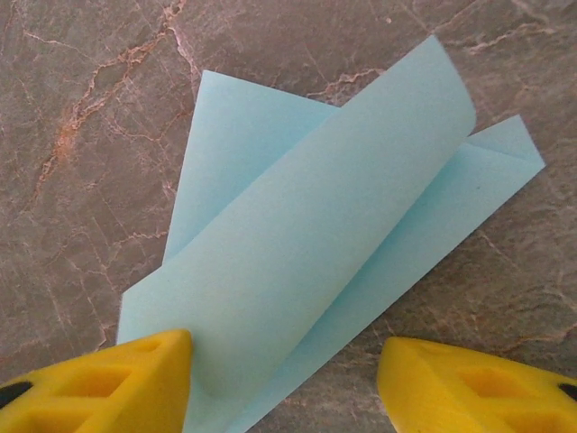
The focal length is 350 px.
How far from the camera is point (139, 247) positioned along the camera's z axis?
12.1 centimetres

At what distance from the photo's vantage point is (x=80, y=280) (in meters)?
0.135

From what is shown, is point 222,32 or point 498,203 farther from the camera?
point 222,32

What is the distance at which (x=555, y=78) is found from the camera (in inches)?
2.78

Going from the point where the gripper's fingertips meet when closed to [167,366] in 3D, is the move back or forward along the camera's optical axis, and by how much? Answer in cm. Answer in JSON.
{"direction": "back", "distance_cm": 1.7}

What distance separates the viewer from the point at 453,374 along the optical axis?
6.8 centimetres

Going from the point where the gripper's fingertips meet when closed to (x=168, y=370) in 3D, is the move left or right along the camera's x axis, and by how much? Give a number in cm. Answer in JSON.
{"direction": "left", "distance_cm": 2.8}

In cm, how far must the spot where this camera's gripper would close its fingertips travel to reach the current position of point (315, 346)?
0.6

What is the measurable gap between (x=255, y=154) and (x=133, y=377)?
0.058 metres

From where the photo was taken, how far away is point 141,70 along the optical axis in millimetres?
112

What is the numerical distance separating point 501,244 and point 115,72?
0.409 ft

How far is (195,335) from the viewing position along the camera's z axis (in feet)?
0.303

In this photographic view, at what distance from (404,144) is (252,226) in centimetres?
4.0

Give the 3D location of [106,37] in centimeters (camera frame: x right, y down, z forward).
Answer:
(-6.2, -5.9, 11.7)

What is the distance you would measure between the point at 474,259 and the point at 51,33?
0.157m

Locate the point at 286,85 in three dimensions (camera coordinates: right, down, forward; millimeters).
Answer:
(-2, -34, 94)

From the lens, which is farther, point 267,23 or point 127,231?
point 127,231

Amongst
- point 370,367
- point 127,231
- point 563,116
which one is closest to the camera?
point 563,116

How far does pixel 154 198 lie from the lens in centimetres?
11.6

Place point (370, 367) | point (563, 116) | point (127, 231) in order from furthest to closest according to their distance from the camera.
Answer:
point (127, 231)
point (370, 367)
point (563, 116)

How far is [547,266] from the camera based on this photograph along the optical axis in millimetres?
74

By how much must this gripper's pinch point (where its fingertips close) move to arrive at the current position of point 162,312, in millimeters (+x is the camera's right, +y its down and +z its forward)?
(-37, -7, 6)

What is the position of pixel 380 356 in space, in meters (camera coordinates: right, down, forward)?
(0.023, 0.037, 0.091)

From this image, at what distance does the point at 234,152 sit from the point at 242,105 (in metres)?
0.013

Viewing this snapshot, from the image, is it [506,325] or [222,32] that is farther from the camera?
[222,32]

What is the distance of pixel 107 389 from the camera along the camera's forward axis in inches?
2.85
